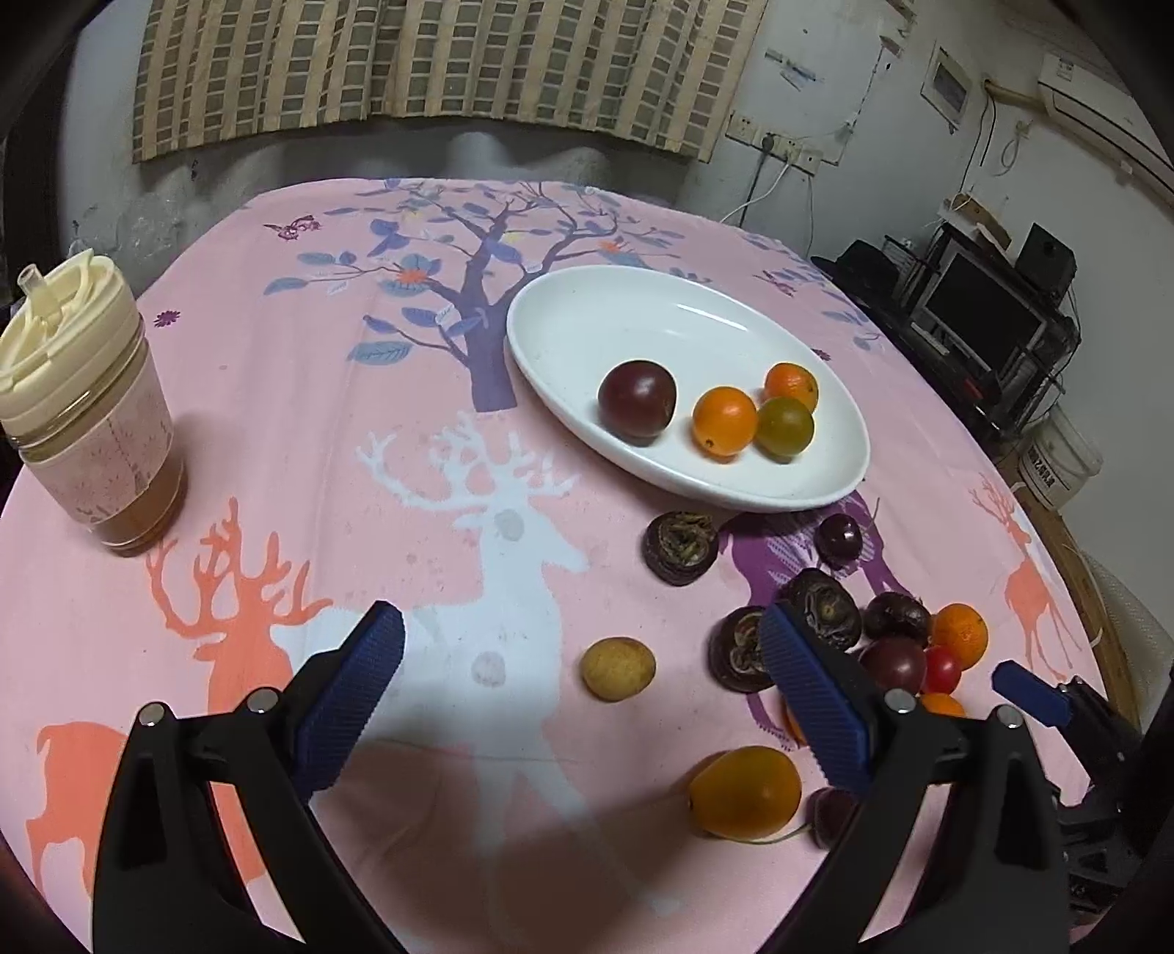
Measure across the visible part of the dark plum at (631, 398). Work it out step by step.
Real size ~ 4.1 cm
Edges: (600, 384), (672, 417)
Apparent size = sqrt((672 - 600)**2 + (417 - 384)**2) = 79 px
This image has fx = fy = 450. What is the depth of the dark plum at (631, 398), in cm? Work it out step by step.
Distance from the camera = focal length * real size / apparent size = 450 * 4.1 / 79 = 23.4 cm
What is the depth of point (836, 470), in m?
0.257
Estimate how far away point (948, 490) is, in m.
0.315
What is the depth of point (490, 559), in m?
0.186
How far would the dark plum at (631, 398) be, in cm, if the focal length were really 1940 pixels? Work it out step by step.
Distance from the camera = focal length * real size / apparent size = 1940 * 4.1 / 79 = 100.7 cm
